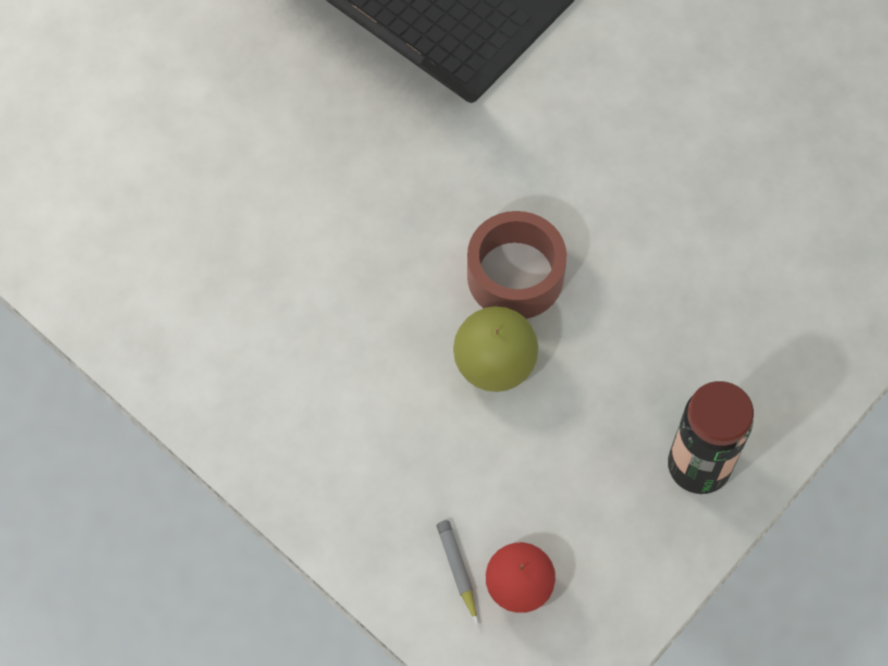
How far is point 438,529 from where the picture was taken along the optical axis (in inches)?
60.22

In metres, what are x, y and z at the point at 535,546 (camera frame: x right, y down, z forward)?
(0.084, 0.197, 1.488)

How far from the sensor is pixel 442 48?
5.737ft

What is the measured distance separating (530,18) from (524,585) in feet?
2.133

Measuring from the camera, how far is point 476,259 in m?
1.604

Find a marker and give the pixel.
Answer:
[457, 565]

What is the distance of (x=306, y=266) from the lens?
5.432 ft

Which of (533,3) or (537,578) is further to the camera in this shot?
(533,3)

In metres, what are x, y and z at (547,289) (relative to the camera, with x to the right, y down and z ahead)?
(0.102, -0.043, 1.590)

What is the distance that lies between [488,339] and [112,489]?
1.031 meters

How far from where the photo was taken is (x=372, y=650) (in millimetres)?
2288

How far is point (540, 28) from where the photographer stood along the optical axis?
1.758 metres

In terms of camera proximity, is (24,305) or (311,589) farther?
(311,589)

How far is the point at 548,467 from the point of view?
1.565 m

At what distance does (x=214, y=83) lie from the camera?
174.7 cm

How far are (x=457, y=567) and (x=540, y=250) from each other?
1.146ft

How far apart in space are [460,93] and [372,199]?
0.143m

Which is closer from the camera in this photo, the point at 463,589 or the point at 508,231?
the point at 463,589
